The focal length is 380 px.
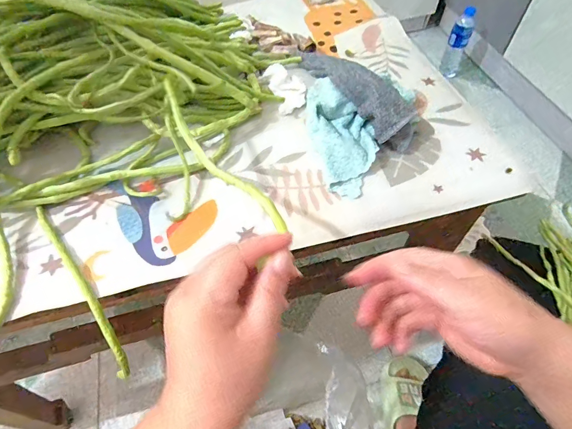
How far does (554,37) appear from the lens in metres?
1.091

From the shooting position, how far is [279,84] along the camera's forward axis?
47.0cm

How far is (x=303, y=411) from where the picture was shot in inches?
28.60

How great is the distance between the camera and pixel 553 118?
3.850 ft

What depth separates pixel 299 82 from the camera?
0.466 metres

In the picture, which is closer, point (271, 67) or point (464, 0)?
point (271, 67)

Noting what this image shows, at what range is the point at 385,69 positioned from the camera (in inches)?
20.20

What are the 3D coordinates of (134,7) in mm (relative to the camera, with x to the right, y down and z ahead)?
(-177, -242, 436)

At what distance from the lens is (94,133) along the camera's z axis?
1.411ft

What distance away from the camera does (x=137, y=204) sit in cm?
37.6

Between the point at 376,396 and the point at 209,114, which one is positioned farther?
the point at 376,396

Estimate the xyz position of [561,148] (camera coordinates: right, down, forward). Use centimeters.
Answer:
(82.9, -20.0, 115.2)

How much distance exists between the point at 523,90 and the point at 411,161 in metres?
1.124

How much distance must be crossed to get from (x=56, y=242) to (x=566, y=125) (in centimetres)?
132.5

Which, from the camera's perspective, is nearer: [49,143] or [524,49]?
[49,143]

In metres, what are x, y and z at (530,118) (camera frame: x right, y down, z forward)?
(0.809, -0.319, 1.268)

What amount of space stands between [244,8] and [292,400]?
0.721 metres

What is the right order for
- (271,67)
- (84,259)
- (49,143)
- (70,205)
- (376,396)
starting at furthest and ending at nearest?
(376,396), (271,67), (49,143), (70,205), (84,259)

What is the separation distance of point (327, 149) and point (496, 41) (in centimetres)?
130.3

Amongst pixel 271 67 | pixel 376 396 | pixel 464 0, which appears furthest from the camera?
pixel 464 0

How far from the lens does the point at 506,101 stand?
134.3 cm

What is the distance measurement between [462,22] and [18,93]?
4.444 ft

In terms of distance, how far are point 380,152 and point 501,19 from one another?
1.237 meters
